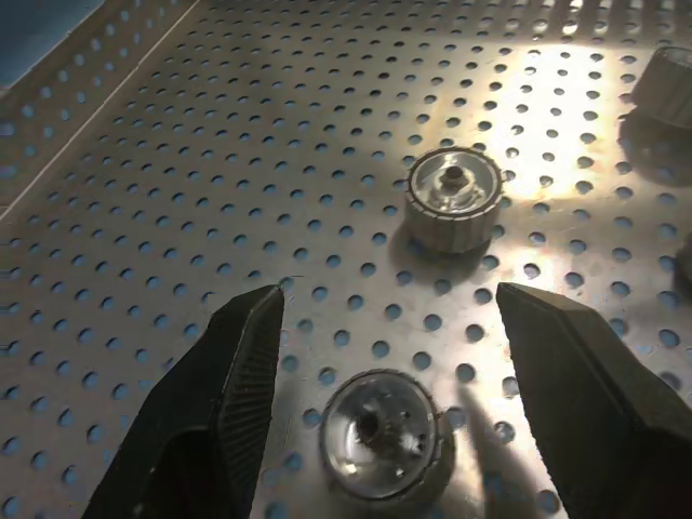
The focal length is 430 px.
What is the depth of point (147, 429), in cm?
6.1
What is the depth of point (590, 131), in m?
0.191
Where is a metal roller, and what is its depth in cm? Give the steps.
Location: (455, 183)
Endpoints: (454, 147), (454, 252)
Size in the image = 252 - 147 = 105 px
Real size: about 4.0 cm
Distance from the camera = focal length * real size / size in the image = 430 * 4.0 / 105 = 16.4 cm
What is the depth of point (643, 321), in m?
0.142
